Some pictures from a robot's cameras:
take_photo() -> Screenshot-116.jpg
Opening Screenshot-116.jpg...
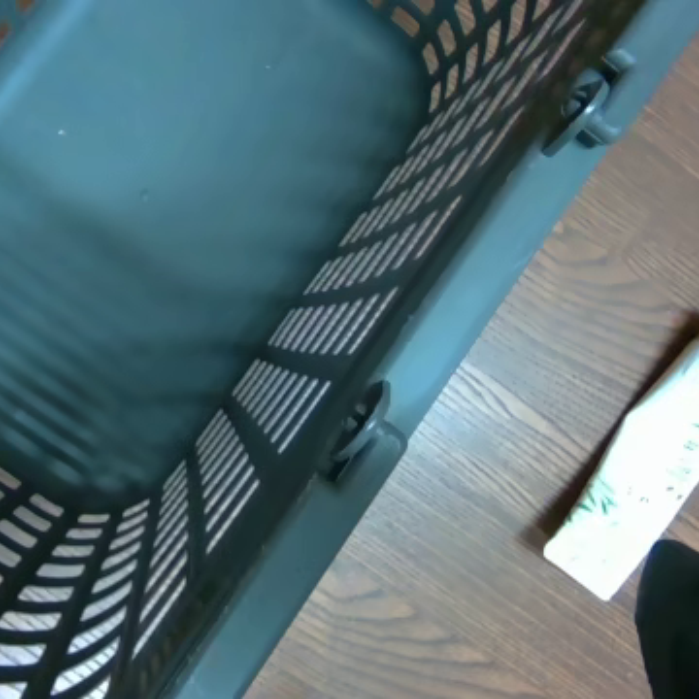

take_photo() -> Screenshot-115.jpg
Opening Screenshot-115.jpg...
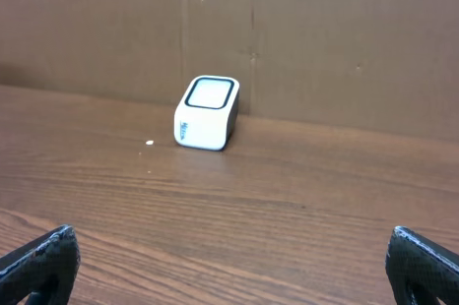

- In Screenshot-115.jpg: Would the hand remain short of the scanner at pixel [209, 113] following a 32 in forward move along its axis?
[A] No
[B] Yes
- [A]
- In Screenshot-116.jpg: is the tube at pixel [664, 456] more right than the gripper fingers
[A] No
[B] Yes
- [B]
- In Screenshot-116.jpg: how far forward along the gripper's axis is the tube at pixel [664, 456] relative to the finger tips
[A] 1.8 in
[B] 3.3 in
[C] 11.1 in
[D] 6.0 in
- [C]
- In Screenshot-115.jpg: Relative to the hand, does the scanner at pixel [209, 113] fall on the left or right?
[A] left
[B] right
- [A]
